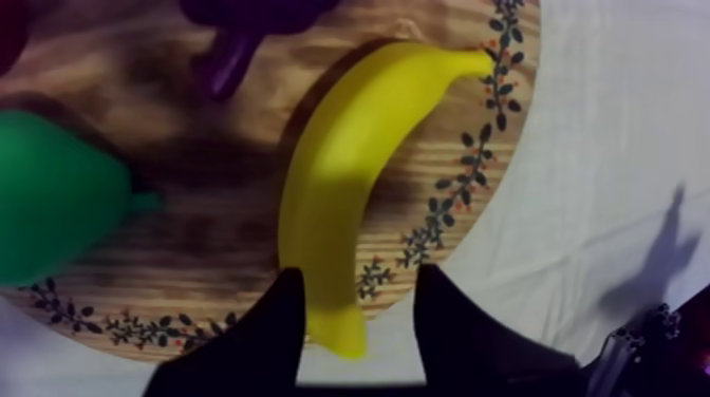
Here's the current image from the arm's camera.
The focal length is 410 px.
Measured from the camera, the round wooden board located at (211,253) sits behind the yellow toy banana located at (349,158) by 0.035 m.
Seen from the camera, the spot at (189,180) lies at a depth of 0.168 m.
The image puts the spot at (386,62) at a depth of 0.148 m.
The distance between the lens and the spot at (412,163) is 0.190 m.
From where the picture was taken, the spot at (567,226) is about 0.244 m away.
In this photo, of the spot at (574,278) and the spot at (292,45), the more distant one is the spot at (574,278).
